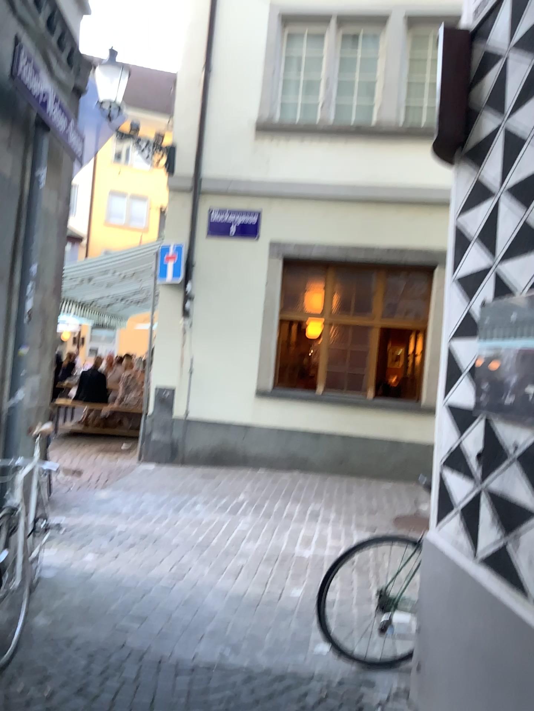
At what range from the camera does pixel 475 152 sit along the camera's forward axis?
2.36m

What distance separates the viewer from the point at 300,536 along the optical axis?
4.84 meters

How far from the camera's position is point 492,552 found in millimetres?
1963

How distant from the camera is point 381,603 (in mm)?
3232

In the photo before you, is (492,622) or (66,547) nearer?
(492,622)

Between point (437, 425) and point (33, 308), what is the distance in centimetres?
229

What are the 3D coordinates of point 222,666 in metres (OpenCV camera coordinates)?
(-0.20, 1.48, 2.74)

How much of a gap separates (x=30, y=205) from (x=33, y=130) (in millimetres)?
413

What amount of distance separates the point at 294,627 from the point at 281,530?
5.63ft

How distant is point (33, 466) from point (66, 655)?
868mm

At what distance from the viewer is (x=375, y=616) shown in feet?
11.0

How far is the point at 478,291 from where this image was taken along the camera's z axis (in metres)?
2.22

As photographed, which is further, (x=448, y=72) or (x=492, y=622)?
(x=448, y=72)

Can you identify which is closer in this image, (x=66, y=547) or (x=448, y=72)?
(x=448, y=72)

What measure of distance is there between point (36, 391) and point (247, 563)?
6.37 feet

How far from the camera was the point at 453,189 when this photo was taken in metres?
2.58

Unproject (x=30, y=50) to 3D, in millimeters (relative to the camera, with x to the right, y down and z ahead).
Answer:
(-1185, -1501, 2979)

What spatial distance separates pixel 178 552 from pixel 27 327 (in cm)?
206

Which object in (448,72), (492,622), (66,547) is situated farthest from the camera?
(66,547)

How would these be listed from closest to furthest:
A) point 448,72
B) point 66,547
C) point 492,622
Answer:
point 492,622 → point 448,72 → point 66,547

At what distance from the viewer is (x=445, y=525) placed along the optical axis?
93.8 inches

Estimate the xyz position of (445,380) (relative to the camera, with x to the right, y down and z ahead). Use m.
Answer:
(0.76, 0.14, 2.50)

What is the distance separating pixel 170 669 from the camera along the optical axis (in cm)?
266
